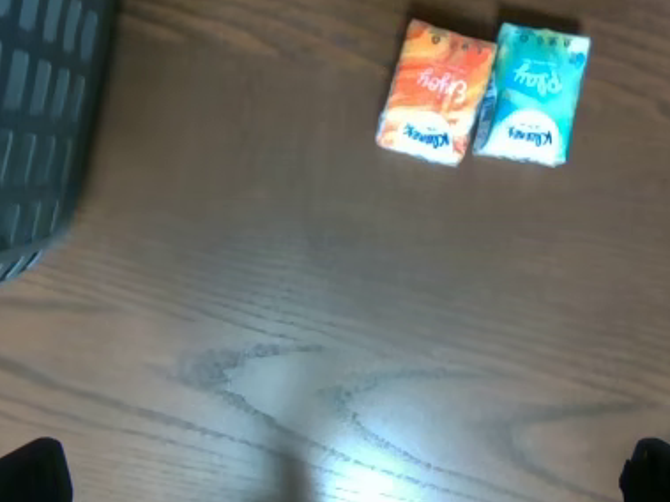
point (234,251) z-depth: 39 centimetres
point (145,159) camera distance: 38 centimetres
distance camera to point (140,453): 41 centimetres
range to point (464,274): 38 centimetres
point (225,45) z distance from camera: 37 centimetres
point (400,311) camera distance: 38 centimetres
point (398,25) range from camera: 37 centimetres
